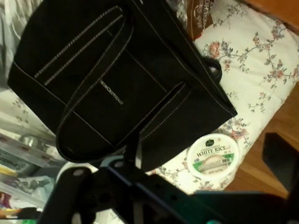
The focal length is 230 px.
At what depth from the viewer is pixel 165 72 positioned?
504 mm

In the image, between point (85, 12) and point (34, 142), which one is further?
point (34, 142)

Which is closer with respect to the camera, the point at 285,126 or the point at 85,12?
the point at 85,12

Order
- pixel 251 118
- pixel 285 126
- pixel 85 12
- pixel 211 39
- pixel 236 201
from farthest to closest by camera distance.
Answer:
pixel 285 126 → pixel 251 118 → pixel 211 39 → pixel 85 12 → pixel 236 201

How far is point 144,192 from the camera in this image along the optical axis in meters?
0.088

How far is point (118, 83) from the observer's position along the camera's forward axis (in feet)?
1.662

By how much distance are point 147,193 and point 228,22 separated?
50.1 cm

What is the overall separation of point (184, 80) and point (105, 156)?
0.251 m

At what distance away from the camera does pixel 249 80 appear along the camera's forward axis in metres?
0.528

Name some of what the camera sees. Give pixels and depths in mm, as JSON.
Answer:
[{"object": "bowl", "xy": [213, 157], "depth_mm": 588}]

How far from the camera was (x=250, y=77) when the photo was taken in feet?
1.723

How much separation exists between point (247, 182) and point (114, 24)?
1.303 metres

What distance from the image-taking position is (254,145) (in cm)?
131.4

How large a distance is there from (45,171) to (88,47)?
1.071 ft

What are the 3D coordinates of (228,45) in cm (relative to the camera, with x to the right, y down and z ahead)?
(17.8, -15.1, 50.8)

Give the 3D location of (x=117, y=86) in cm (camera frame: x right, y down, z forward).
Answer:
(-7.1, -5.7, 50.8)

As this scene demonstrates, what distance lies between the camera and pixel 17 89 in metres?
0.512

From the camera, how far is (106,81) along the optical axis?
0.504m
